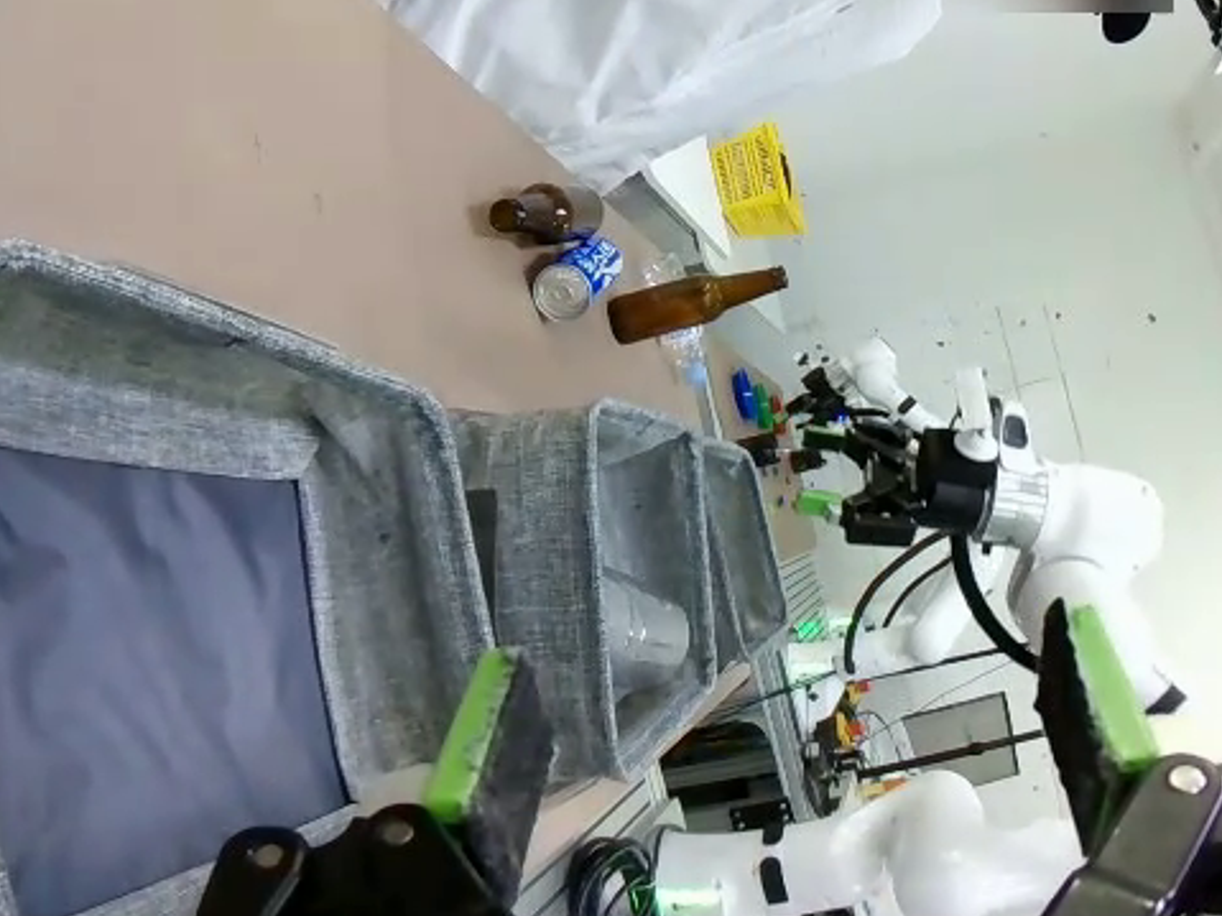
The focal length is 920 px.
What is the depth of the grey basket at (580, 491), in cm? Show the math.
Real span ≈ 20.0 cm
Edge pixels: (575, 411), (608, 774)
Span in the image = √((608 − 575)² + (774 − 411)²) = 364 px
Distance from the camera = focal length × real span / span in the image = 920 × 20.0 / 364 = 50.5 cm
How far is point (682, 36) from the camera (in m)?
0.83
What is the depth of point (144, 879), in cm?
24.6
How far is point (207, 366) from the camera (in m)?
0.32
